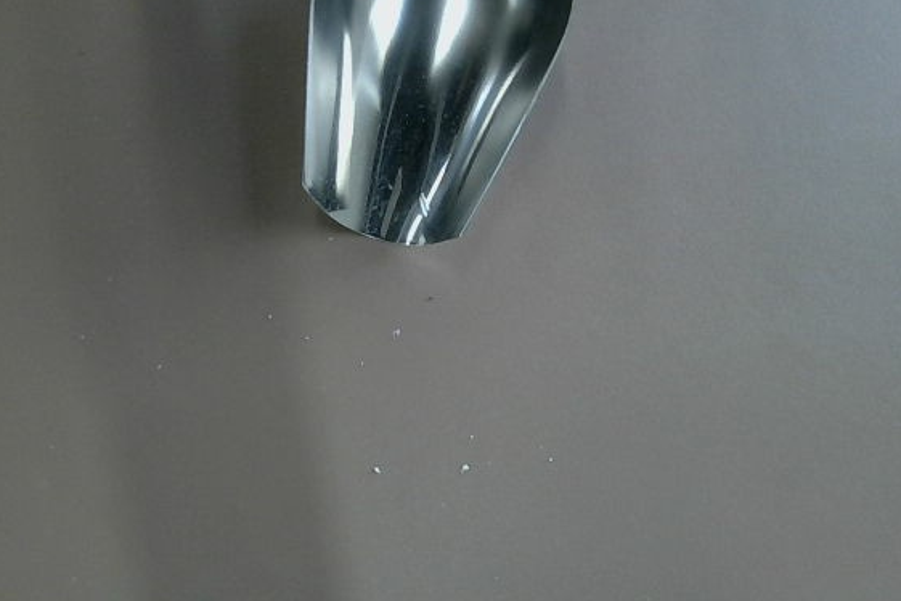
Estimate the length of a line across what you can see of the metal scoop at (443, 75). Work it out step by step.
Real size ≈ 9.2 cm
Edges: (305, 71), (544, 79)
Size in the image = √((544 - 305)² + (79 - 71)²) = 239 px
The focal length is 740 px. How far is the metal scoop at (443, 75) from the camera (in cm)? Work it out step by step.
Distance from the camera = focal length · real size / size in the image = 740 · 9.2 / 239 = 28.5 cm
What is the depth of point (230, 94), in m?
0.32
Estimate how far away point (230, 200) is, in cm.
32.4
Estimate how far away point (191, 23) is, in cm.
31.7
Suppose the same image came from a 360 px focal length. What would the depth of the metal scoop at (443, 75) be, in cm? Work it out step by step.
Distance from the camera = focal length · real size / size in the image = 360 · 9.2 / 239 = 13.9 cm
